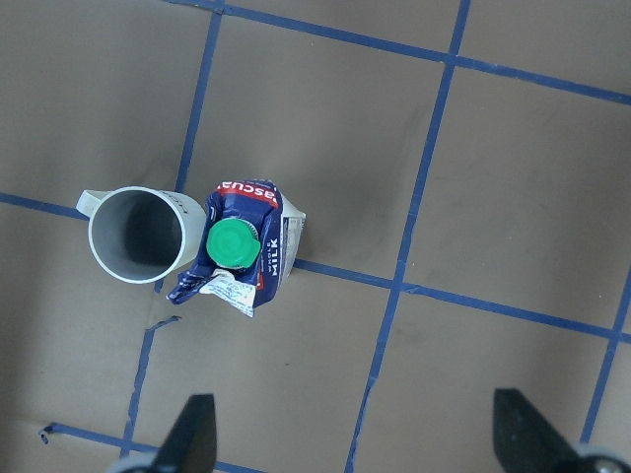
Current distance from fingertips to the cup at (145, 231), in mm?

Roughly 384 mm.

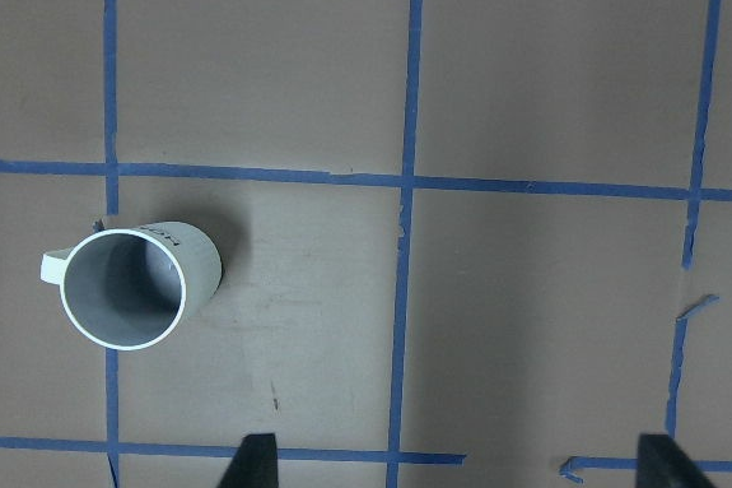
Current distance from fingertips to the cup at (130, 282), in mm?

Roughly 401 mm.

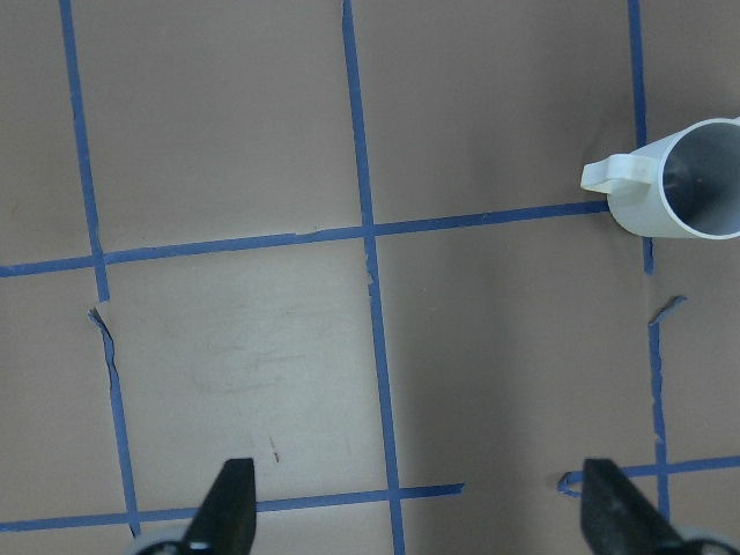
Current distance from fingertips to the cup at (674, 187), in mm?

Roughly 409 mm.

